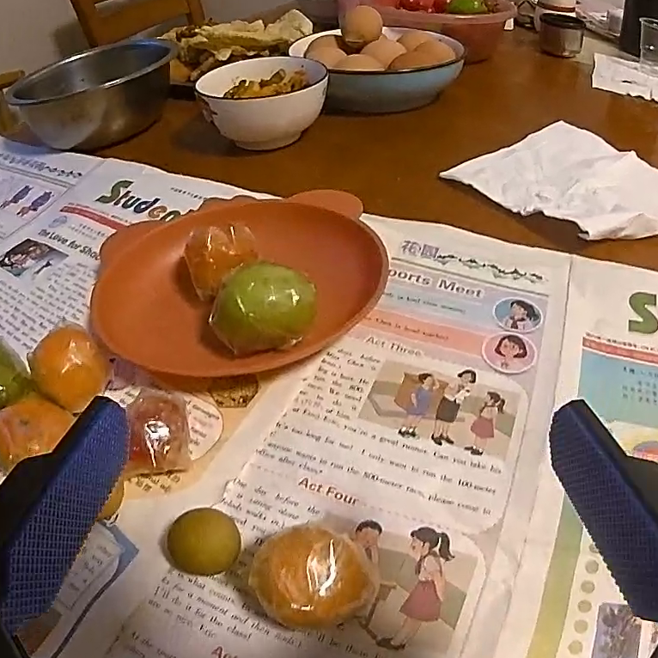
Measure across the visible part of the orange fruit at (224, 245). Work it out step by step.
Real size ≈ 4.0 cm
Opposite edges: (190, 276), (246, 226)
Apparent size = √((246 − 190)² + (276 − 226)²) = 75 px
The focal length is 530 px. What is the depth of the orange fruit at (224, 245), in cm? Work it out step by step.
Depth = focal length × real size / apparent size = 530 × 4.0 / 75 = 28.3 cm
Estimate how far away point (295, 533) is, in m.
0.156
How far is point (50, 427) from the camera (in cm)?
18.8
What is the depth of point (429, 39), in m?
0.522
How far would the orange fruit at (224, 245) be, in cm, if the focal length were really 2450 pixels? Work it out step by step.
Depth = focal length × real size / apparent size = 2450 × 4.0 / 75 = 130.7 cm
